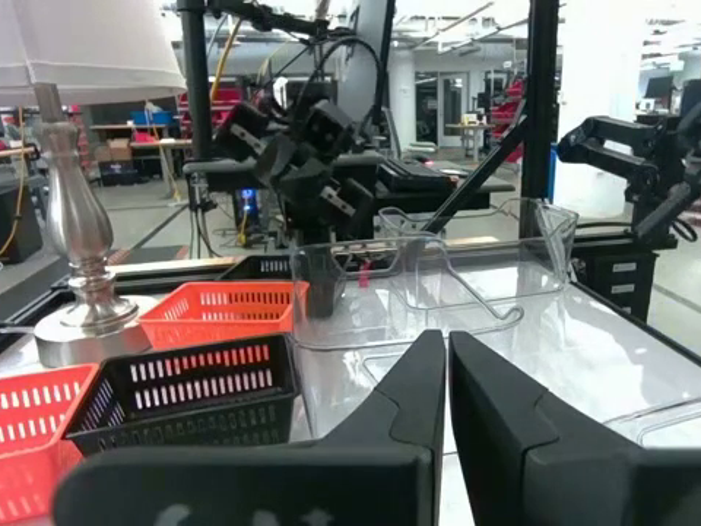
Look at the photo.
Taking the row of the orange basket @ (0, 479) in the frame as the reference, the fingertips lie above it.
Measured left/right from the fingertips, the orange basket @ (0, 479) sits 25.2 centimetres to the left.
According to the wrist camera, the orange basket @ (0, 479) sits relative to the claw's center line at 16.1 centimetres down.
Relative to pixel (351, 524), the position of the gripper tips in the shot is higher.
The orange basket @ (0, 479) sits 28.1 centimetres from the camera.
